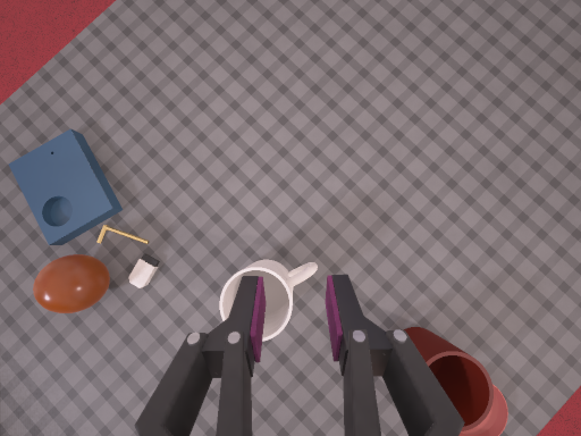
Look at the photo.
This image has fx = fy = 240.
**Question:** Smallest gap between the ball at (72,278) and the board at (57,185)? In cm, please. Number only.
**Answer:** 3.2

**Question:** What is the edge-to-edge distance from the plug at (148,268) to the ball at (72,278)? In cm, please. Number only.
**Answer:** 2.1

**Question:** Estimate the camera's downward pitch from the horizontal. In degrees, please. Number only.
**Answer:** 85

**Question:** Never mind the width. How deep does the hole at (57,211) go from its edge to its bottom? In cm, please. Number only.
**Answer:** 1.1

